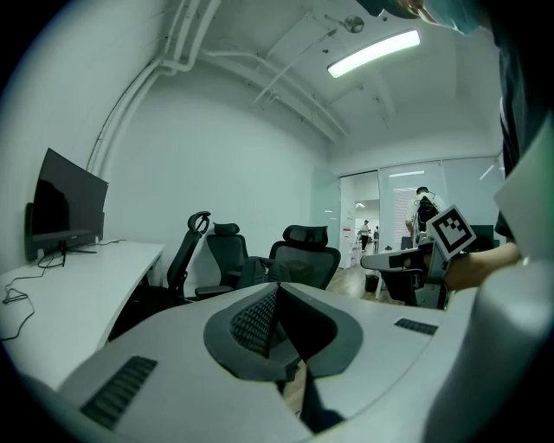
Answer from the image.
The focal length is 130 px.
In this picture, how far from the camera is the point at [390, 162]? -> I'd say 215.0 cm.
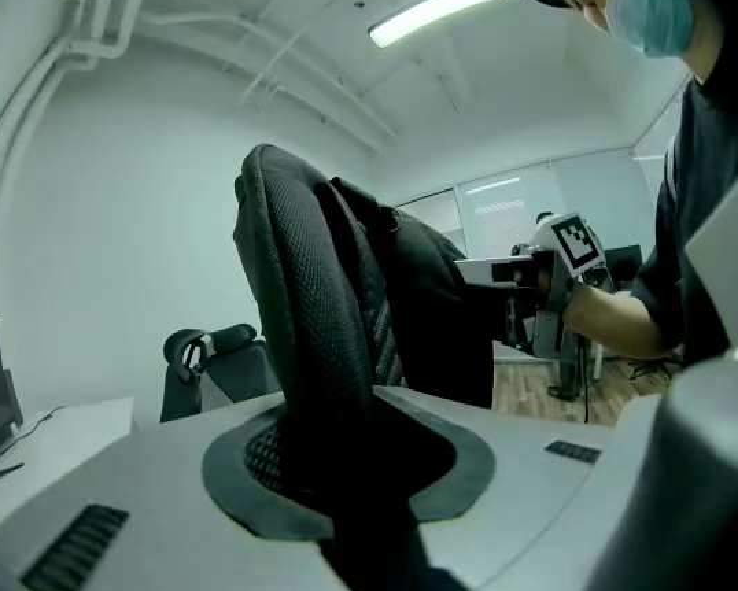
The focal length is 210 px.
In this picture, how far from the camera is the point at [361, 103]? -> I'd say 204.1 cm.
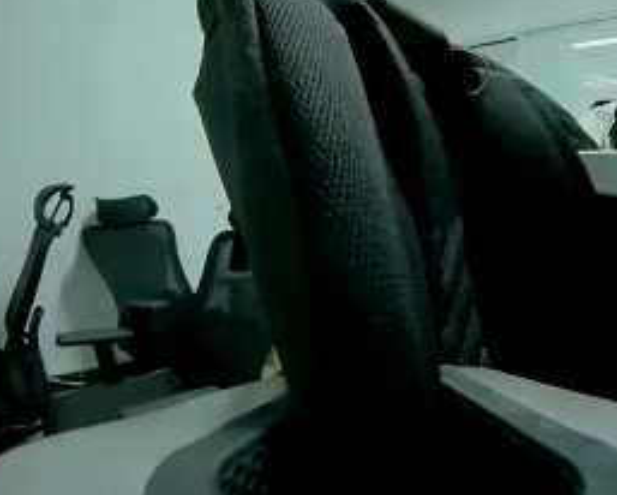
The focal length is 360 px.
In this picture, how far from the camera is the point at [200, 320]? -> I'd say 141.3 cm.
